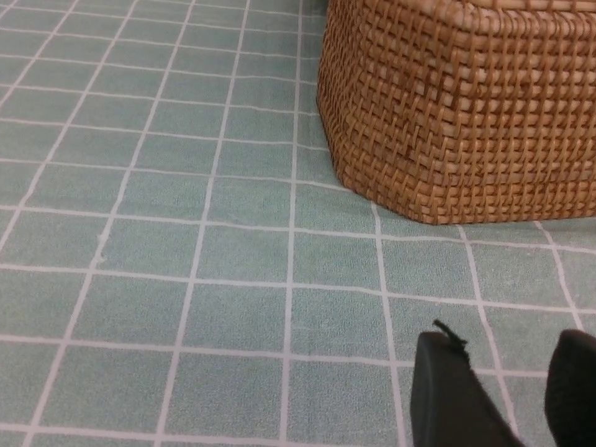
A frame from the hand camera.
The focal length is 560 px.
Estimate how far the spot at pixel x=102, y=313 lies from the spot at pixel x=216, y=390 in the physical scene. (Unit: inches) 2.6 inches
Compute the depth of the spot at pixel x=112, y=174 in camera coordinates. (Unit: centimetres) 32.2 centimetres
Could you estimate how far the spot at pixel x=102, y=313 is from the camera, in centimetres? 25.7 centimetres
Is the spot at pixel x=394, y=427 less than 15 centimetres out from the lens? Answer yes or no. No
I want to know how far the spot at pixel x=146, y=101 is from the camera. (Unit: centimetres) 37.3 centimetres
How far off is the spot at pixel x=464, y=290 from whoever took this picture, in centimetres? 28.7 centimetres
